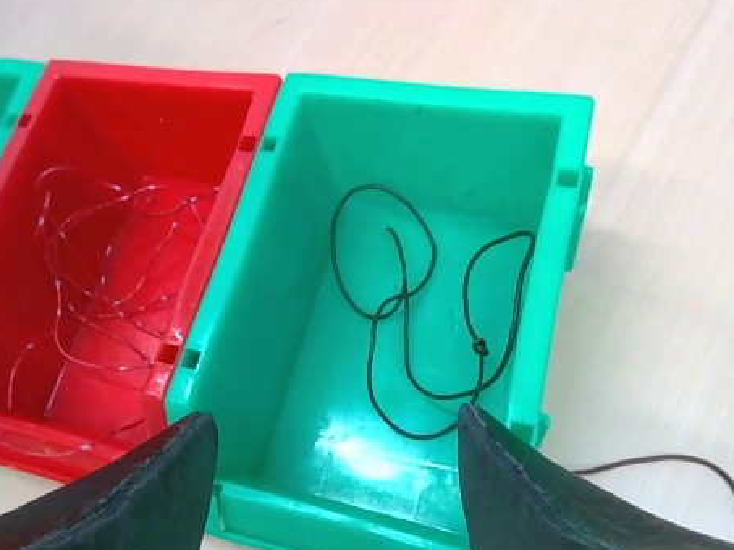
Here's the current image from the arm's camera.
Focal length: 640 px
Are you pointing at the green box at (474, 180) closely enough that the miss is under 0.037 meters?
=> Nope
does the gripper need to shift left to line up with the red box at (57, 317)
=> Yep
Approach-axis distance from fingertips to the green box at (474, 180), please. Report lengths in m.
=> 0.146 meters
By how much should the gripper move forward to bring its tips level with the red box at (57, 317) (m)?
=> 0.128 meters
